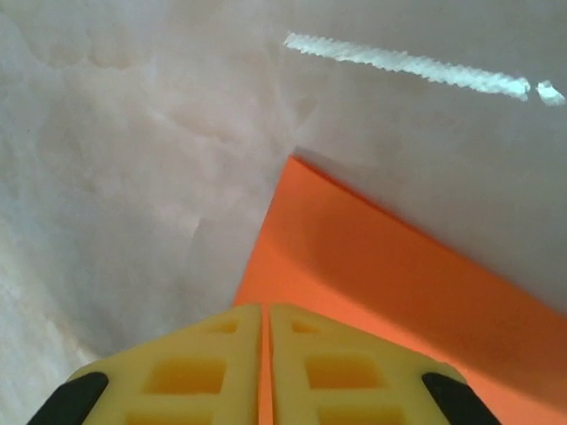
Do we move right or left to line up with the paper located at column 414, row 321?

right

